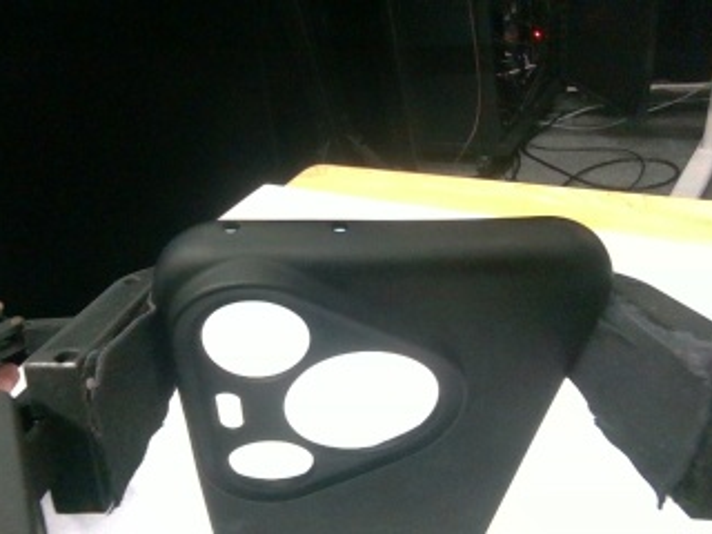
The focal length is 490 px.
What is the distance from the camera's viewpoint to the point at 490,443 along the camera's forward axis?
94mm

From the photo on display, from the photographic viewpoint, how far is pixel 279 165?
154.7 centimetres

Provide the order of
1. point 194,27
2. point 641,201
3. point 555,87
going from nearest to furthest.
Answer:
point 641,201 → point 194,27 → point 555,87

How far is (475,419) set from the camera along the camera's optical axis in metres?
0.091

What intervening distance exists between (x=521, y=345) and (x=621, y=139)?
6.366 feet

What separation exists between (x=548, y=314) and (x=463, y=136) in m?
1.643

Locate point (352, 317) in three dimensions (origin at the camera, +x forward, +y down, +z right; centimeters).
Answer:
(7.7, 0.8, -0.1)

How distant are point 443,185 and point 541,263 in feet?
1.695

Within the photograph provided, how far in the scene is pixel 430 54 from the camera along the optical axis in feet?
4.867

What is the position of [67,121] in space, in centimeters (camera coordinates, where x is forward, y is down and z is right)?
(93.2, -29.4, -58.1)

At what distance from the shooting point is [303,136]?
1613 millimetres

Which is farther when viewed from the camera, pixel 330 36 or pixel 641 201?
pixel 330 36

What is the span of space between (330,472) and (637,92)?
5.850 ft

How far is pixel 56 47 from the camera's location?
0.892 m

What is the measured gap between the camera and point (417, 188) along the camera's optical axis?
0.591m

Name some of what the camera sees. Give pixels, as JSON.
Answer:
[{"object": "black phone case", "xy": [377, 368]}]

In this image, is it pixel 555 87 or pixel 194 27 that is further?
pixel 555 87

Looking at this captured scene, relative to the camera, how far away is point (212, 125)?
4.197ft
